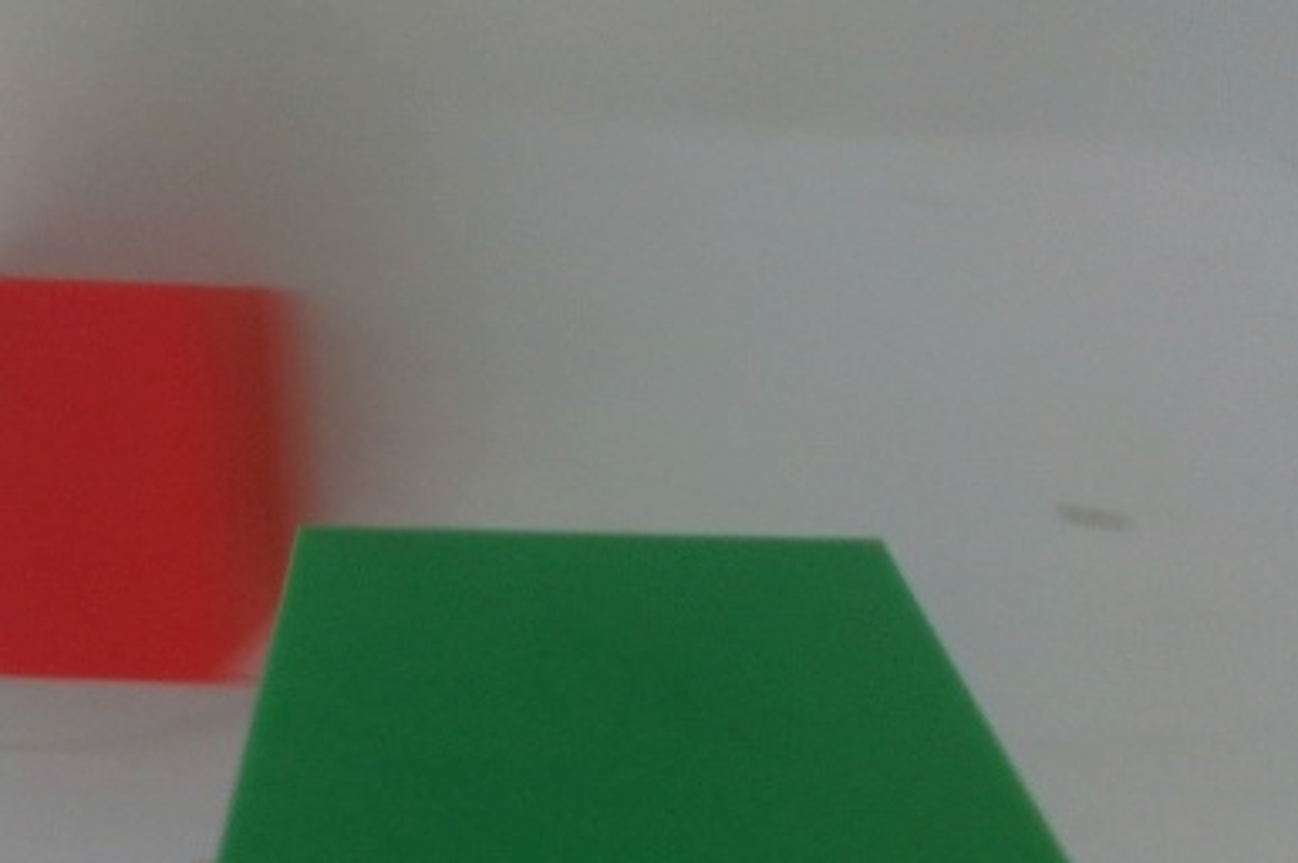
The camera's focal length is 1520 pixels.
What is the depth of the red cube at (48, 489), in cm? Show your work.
True span ≈ 5.0 cm
Endpoints: (43, 676), (55, 281)
Span in pixels = √((55 - 43)² + (676 - 281)²) = 395 px
Depth = focal length × true span / span in pixels = 1520 × 5.0 / 395 = 19.2 cm
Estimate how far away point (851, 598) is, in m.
0.132
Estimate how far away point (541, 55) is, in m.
0.228
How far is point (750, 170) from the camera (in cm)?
22.9
